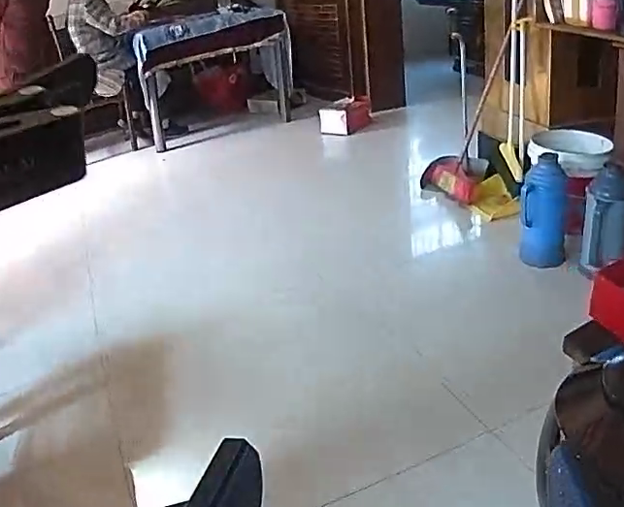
I'm trying to figure out how much farther back the point at column 172, row 97 is than the point at column 472, row 465. Any idea?
A. 5.49 meters
B. 2.61 meters
C. 11.55 meters
D. 1.24 meters
B

What's the camera depth reading for the point at column 118, row 235?
A. 2.45 meters
B. 3.61 meters
A

quick q: the point at column 165, row 50 farther from cam than the point at column 414, row 491?
A. Yes
B. No
A

What's the distance from my viewpoint to the point at column 287, row 262?
A. 2.04 meters
B. 3.56 meters
A

How much distance lies between the point at column 287, row 262 and the point at column 472, row 465, point to point?
A. 1.06 meters
B. 1.91 meters
A

